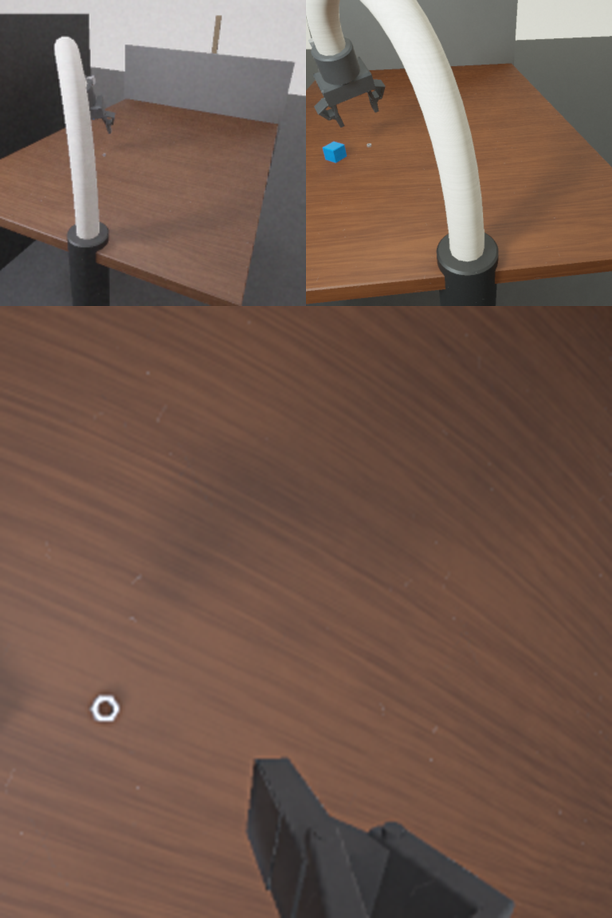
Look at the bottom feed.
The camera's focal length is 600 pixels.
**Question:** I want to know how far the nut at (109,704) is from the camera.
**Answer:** ~0.224 metres

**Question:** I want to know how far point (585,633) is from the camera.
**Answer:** ~0.403 metres

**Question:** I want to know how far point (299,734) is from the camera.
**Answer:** ~0.267 metres

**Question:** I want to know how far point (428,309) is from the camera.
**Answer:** ~0.375 metres

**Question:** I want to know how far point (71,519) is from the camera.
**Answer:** ~0.229 metres

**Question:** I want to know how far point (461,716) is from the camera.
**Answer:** ~0.323 metres

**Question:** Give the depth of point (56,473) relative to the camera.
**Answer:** ~0.228 metres

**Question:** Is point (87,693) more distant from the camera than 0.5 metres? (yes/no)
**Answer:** no

